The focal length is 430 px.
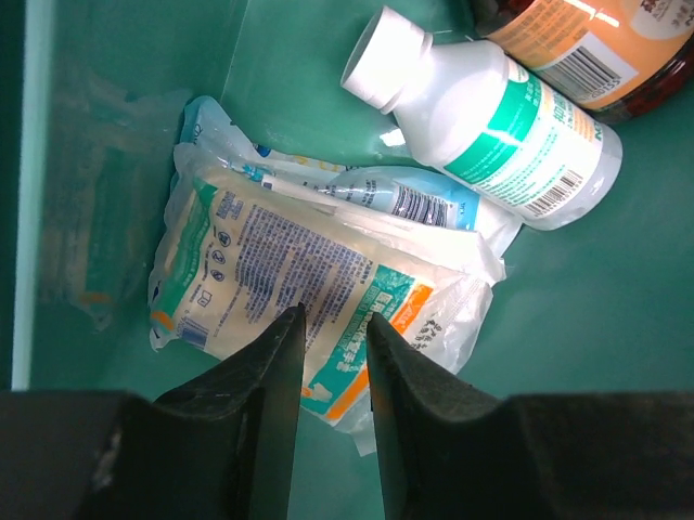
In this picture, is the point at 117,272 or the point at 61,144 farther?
the point at 117,272

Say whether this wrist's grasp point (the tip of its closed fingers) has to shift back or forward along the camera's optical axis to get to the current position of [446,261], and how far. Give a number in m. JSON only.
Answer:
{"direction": "forward", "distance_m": 0.021}

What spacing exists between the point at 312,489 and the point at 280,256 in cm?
9.2

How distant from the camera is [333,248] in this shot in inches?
5.65

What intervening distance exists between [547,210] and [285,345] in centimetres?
11.0

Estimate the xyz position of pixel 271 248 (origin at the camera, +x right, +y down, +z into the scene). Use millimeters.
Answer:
(-23, -5, 144)

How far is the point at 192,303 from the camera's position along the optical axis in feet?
0.529

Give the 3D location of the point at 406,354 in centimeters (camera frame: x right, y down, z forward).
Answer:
(1.5, 2.1, 9.9)

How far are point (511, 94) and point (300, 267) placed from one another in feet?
0.288

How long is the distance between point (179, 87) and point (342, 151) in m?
0.079

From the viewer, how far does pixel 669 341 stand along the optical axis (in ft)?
0.387

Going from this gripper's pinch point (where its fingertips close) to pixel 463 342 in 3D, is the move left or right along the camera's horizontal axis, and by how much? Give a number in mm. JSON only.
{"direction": "right", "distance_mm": 49}

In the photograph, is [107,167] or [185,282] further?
[185,282]

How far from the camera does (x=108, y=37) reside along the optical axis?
0.066 m

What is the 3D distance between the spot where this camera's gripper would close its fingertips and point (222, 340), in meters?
0.047

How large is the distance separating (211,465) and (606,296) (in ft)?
0.458

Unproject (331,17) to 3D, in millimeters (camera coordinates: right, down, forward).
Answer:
(-3, -91, 156)

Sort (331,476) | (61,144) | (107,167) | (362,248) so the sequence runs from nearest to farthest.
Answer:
(61,144) < (107,167) < (362,248) < (331,476)

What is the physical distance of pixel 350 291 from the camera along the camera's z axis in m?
0.145

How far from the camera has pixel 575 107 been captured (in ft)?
0.483

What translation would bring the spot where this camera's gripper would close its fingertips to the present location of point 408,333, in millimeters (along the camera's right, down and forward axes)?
(27, 7, 5)

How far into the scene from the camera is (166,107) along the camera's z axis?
114 mm

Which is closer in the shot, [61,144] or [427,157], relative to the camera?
[61,144]

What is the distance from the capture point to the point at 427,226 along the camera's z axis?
17.3 centimetres

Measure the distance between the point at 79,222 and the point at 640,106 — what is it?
6.55 inches

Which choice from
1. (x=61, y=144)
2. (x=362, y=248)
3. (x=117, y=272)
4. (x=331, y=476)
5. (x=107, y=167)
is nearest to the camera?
(x=61, y=144)

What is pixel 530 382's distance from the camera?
0.162 meters
